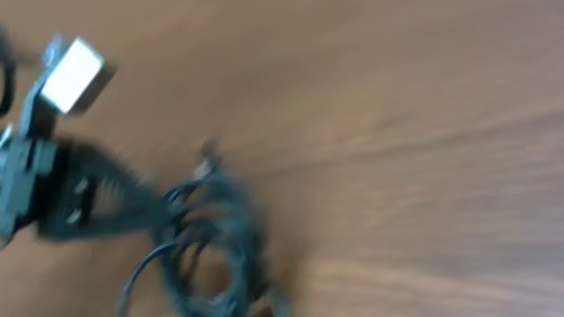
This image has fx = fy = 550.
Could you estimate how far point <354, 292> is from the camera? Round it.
It's 14 in away.

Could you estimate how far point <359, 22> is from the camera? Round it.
It's 21 in away.

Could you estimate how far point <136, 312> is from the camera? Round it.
It's 17 in away.

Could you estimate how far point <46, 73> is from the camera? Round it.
It's 13 in away.

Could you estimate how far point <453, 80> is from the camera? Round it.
It's 17 in away.

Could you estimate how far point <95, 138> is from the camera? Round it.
It's 26 in away.

